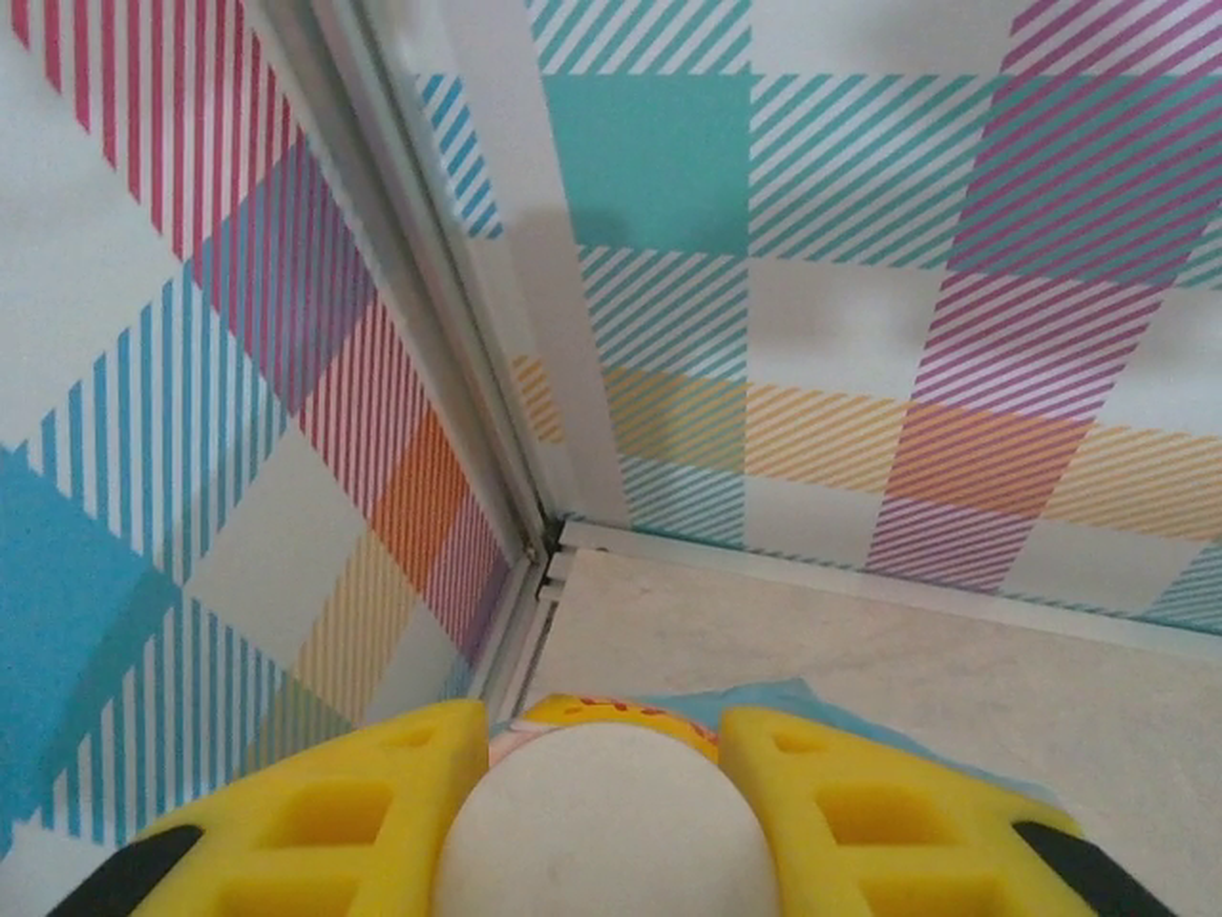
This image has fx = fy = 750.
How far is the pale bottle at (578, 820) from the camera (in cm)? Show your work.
Real size ≈ 2.6 cm
Opposite edges: (457, 820), (757, 820)
Apparent size = 757 − 457 = 300 px
Distance = focal length × real size / apparent size = 750 × 2.6 / 300 = 6.5 cm
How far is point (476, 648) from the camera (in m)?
0.571
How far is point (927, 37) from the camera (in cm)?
26.0
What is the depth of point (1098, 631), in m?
0.488
